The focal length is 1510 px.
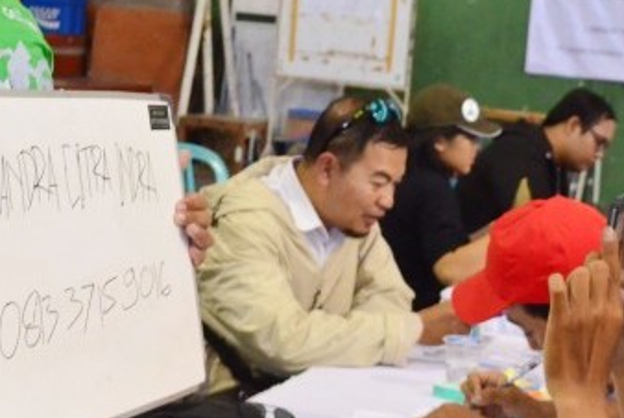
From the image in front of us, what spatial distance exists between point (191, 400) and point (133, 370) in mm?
307

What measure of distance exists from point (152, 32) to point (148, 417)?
285 inches

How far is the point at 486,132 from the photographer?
539 centimetres

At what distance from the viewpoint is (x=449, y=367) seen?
3287 mm

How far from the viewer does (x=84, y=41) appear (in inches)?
367

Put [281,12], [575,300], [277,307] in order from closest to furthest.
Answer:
[575,300] → [277,307] → [281,12]

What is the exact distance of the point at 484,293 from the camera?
2.48 m

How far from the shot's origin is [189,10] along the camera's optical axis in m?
9.36

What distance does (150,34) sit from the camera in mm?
9259

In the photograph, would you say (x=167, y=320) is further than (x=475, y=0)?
No

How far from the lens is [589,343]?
1.60 meters

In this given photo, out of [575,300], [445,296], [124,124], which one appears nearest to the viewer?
[575,300]

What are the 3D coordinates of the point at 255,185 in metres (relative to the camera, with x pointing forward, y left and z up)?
(3.39, 0.13, 0.05)

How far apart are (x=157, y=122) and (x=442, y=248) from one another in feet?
8.25

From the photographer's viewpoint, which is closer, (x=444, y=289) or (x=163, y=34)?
(x=444, y=289)

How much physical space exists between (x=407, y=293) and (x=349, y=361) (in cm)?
53

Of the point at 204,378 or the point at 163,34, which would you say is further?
the point at 163,34

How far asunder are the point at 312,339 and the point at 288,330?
6 centimetres

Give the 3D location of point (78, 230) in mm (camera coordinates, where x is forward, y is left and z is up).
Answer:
(1853, 284, -26)

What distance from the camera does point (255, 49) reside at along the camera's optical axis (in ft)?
30.5

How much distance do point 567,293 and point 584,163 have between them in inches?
171

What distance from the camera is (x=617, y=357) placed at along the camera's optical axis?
186 centimetres

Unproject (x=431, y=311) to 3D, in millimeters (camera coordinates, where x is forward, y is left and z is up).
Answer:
(3472, -274, -235)
